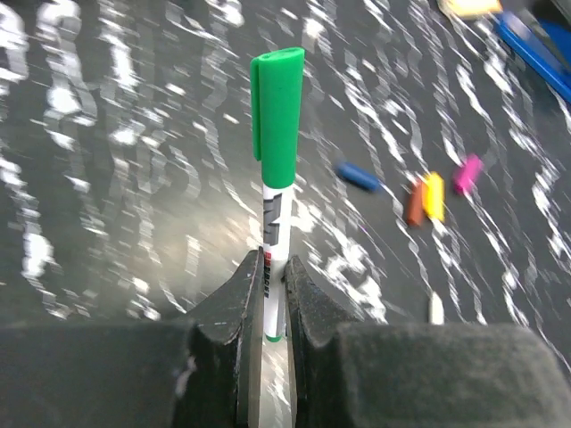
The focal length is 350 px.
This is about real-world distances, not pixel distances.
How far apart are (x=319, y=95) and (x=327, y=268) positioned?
0.511 feet

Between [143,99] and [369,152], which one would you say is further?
[369,152]

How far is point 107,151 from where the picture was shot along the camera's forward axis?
253 mm

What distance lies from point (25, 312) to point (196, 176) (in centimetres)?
14.3

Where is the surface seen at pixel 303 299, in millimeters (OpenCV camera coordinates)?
(7, 23, 97)

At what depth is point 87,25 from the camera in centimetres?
26.6

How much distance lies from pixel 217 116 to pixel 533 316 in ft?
1.18

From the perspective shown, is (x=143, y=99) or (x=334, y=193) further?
(x=334, y=193)

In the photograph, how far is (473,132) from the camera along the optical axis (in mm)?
369

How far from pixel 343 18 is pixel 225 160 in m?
0.20

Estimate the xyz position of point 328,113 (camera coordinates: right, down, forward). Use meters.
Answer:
(0.045, -0.093, 0.317)

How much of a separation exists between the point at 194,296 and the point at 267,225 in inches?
5.79

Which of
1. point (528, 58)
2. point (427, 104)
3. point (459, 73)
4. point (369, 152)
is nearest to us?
point (369, 152)

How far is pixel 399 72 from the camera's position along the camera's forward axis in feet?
1.16

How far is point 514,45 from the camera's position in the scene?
410 millimetres

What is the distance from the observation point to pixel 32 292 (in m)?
0.22

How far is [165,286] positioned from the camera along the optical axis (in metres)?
0.25

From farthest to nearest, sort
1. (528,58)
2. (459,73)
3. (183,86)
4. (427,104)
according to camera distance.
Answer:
(528,58)
(459,73)
(427,104)
(183,86)

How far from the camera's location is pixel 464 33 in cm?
39.5

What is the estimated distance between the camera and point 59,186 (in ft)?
0.78

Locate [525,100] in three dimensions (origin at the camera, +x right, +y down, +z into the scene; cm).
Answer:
(28.9, -13.6, 40.6)

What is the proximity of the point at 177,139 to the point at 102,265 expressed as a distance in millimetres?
107

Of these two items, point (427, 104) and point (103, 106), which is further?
point (427, 104)
